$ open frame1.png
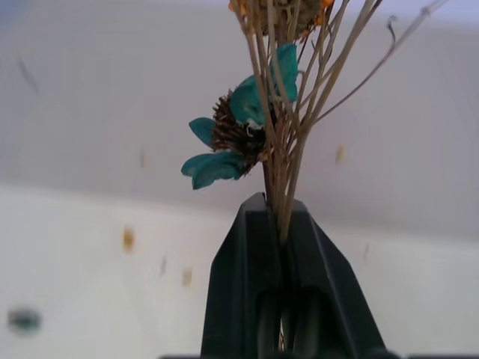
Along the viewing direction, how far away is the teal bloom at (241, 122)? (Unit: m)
0.095 metres

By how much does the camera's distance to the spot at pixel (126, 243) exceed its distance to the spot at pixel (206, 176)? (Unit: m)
0.150 metres

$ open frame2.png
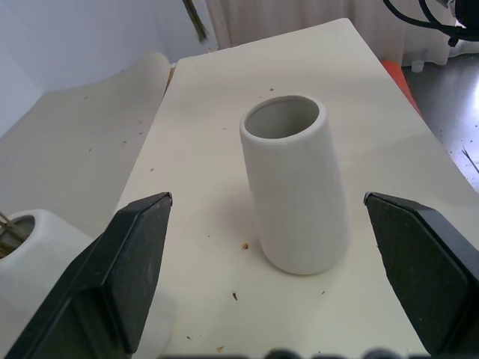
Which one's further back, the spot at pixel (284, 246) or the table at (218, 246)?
The table at (218, 246)

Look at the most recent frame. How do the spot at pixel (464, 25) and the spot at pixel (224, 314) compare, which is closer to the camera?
The spot at pixel (224, 314)

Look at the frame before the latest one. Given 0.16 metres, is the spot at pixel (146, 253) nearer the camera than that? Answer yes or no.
No

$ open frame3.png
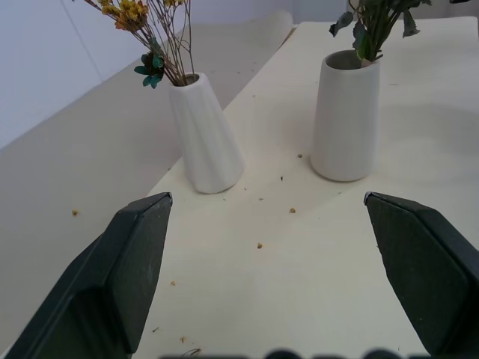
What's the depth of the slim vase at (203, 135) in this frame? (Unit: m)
0.333 metres

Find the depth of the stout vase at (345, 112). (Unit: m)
0.301 metres

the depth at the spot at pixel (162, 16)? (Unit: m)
0.272 metres

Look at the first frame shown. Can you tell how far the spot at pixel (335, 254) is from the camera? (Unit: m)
0.069 metres

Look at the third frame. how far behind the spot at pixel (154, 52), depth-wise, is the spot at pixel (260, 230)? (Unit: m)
0.067 metres

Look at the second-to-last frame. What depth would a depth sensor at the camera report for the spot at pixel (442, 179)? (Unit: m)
0.285 metres

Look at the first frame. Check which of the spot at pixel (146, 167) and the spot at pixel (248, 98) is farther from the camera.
The spot at pixel (146, 167)

